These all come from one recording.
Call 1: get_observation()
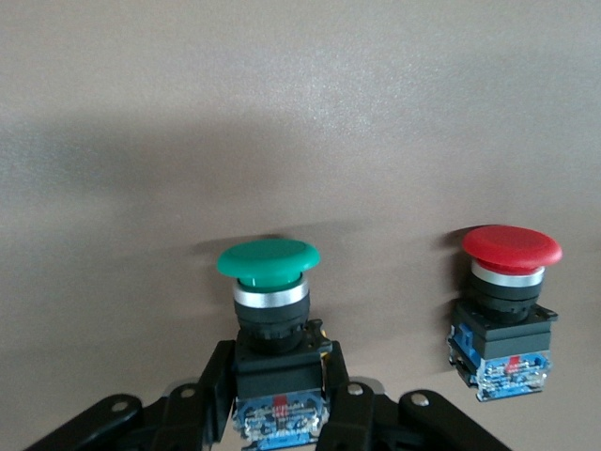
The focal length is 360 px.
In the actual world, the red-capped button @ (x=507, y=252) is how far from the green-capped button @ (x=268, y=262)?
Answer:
10 cm.
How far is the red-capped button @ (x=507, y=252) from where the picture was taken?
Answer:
15 cm.
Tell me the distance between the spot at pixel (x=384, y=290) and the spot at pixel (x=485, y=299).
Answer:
4 cm.
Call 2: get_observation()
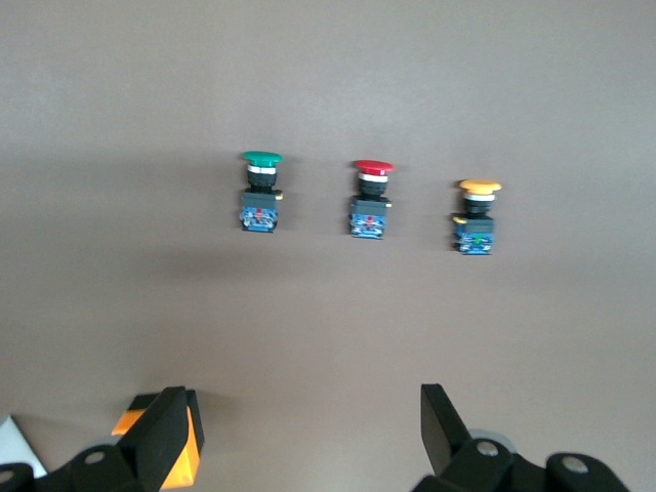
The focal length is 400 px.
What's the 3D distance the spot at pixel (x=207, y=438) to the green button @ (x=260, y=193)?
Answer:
32 cm.
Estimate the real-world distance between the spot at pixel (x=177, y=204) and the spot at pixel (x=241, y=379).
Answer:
22 cm.
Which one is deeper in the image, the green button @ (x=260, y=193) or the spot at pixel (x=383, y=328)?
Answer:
The spot at pixel (x=383, y=328).
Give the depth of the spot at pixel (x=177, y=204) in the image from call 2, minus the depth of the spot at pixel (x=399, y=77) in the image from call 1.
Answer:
26 cm.
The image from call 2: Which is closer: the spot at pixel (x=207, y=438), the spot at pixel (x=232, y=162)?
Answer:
The spot at pixel (x=232, y=162).
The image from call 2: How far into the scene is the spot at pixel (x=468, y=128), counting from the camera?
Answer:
42 cm.
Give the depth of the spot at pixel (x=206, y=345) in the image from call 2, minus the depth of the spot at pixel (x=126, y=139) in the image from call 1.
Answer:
31 cm.
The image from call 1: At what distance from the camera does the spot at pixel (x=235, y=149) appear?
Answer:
15 cm.
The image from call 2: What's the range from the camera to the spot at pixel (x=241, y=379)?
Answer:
47 cm.
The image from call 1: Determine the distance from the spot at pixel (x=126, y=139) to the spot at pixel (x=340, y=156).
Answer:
9 cm.
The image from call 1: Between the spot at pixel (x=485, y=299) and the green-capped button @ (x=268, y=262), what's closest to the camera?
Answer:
The green-capped button @ (x=268, y=262).
